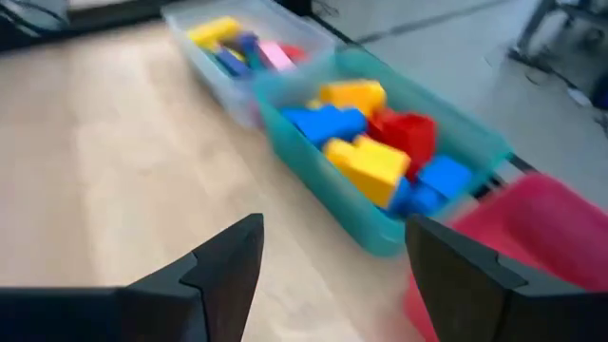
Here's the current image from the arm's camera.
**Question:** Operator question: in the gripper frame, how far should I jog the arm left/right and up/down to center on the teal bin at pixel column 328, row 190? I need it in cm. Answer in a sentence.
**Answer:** Shift 0.7 centimetres right and 4.3 centimetres down.

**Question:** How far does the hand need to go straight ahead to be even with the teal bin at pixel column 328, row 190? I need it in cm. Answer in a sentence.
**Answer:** That'd be 12.7 centimetres.

